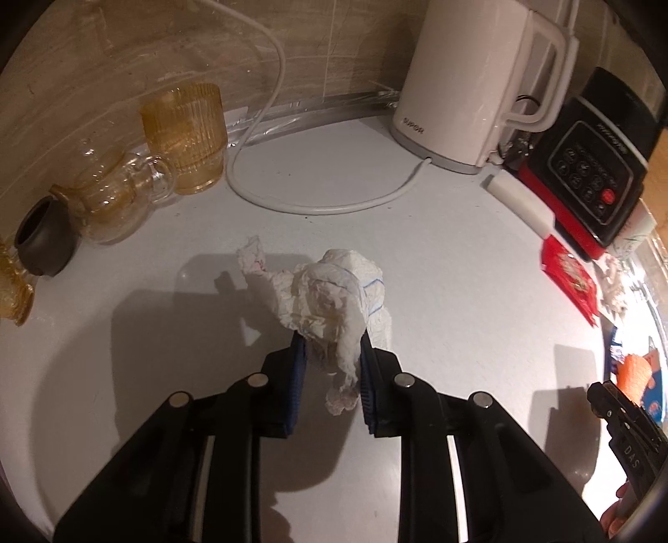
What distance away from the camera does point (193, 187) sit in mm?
204

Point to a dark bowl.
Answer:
(43, 242)

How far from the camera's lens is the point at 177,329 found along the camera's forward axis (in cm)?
14.0

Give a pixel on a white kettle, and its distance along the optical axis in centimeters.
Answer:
[476,84], 18.5 centimeters

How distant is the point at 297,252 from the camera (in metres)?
0.182

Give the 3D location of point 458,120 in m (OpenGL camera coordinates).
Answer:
(0.145, 0.170, -0.227)

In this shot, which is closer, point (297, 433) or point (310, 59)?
point (297, 433)

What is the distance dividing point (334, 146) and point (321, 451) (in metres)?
0.287

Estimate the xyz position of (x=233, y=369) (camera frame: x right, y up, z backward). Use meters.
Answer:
(-0.055, -0.056, -0.133)

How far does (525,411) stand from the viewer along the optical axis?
12.7 centimetres

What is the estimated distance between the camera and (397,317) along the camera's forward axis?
162 millimetres

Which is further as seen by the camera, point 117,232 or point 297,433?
point 117,232

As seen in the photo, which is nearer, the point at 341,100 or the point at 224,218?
the point at 224,218

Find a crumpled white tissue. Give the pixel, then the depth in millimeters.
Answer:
(329, 292), 95 millimeters

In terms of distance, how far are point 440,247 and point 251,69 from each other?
259mm

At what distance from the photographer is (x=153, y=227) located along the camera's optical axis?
7.19 inches

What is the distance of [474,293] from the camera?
17.9 cm

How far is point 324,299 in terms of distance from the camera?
96 millimetres

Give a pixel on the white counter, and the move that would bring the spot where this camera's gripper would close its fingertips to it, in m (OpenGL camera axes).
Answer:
(459, 292), offset (0.099, 0.019, -0.048)

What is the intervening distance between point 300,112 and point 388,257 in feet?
0.748

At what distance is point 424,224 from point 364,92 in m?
0.259
